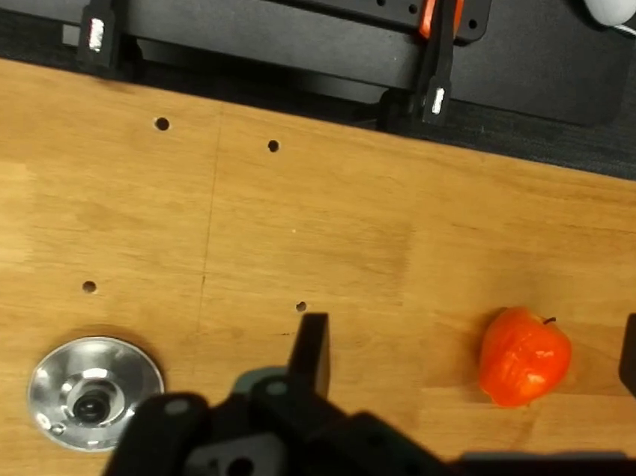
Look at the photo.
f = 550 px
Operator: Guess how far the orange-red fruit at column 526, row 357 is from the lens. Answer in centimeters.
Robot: I'd say 45.3 cm.
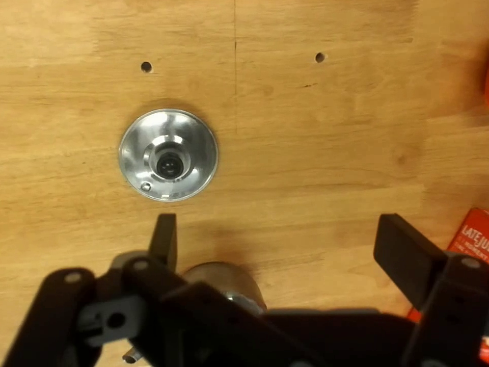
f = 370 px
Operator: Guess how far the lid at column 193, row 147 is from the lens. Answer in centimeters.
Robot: I'd say 34.9 cm.
